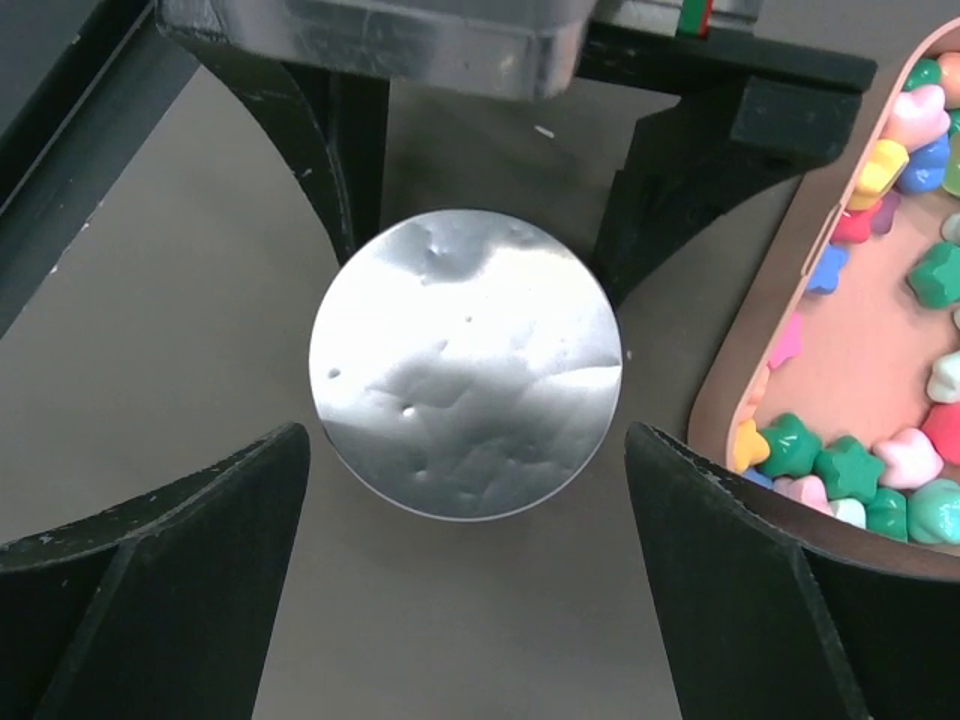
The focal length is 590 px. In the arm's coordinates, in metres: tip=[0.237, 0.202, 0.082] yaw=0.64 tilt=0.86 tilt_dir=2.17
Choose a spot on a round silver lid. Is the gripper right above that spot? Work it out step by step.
Round silver lid: pixel (468, 360)
Where the gripper would land: (464, 443)
Gap right in the image ≈ 0.001 m
Gap up in the image ≈ 0.022 m
Image right, in the arm's axes = (cos(yaw), sin(yaw)) = (cos(0.64), sin(0.64)) = (0.802, 0.597)
Image up, in the arm's axes = (-sin(yaw), cos(yaw)) = (-0.597, 0.802)
Move = gap right × image right + gap up × image up = 0.001 × (0.802, 0.597) + 0.022 × (-0.597, 0.802) = (-0.012, 0.018) m
Goal = tip + move = (0.237, 0.202) + (-0.012, 0.018) = (0.225, 0.220) m
Length of the move = √((-0.012)² + 0.018²) = 0.022 m
Lined up (within 0.02 m)? 0.022 ≥ 0.02, so no
